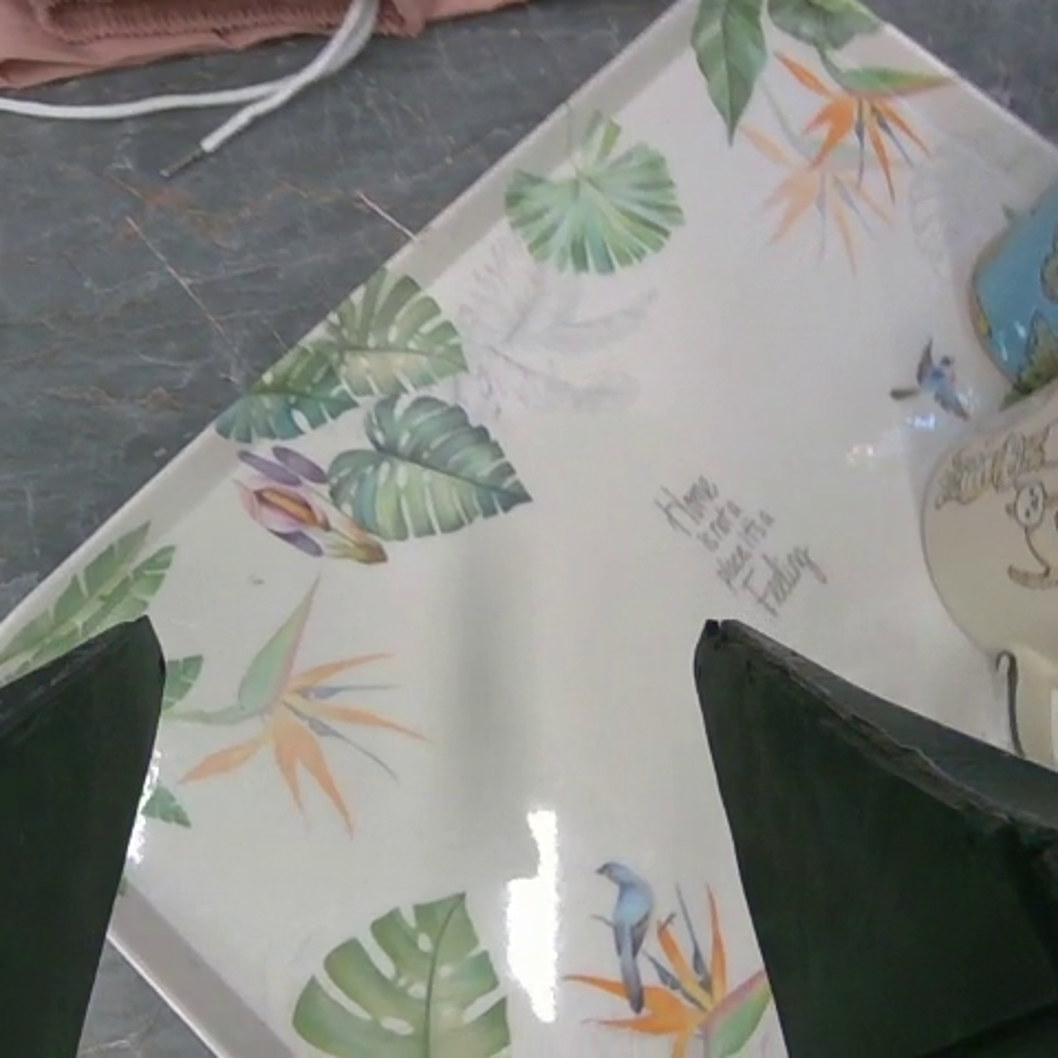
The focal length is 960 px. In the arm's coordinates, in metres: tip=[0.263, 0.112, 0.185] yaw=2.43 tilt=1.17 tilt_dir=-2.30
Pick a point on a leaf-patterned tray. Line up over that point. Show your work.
Leaf-patterned tray: pixel (587, 446)
Spot straight below the gripper: (410, 728)
Gap right in the image ≈ 0.063 m
Gap up in the image ≈ 0.100 m
Image right, in the arm's axes = (cos(yaw), sin(yaw)) = (cos(2.43), sin(2.43)) = (-0.757, 0.653)
Image up, in the arm's axes = (-sin(yaw), cos(yaw)) = (-0.653, -0.757)
Move = gap right · image right + gap up · image up = 0.063 · (-0.757, 0.653) + 0.100 · (-0.653, -0.757) = (-0.113, -0.035) m
Target = tip + move = (0.263, 0.112) + (-0.113, -0.035) = (0.150, 0.077) m
Distance to move = √((-0.113)² + (-0.035)²) = 0.118 m
Lined up to begin with (within 0.02 m)? 0.118 ≥ 0.02, so no
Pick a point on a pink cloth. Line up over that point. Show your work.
Pink cloth: pixel (34, 42)
Spot straight below the gripper: (410, 728)
Gap right in the image ≈ -0.150 m
Gap up in the image ≈ 0.259 m
Image right, in the arm's axes = (cos(yaw), sin(yaw)) = (cos(2.43), sin(2.43)) = (-0.757, 0.653)
Image up, in the arm's axes = (-sin(yaw), cos(yaw)) = (-0.653, -0.757)
Move = gap right · image right + gap up · image up = -0.150 · (-0.757, 0.653) + 0.259 · (-0.653, -0.757) = (-0.056, -0.294) m
Target = tip + move = (0.263, 0.112) + (-0.056, -0.294) = (0.207, -0.182) m
Distance to move = √((-0.056)² + (-0.294)²) = 0.299 m
Lined up to begin with (within 0.02 m)? 0.299 ≥ 0.02, so no
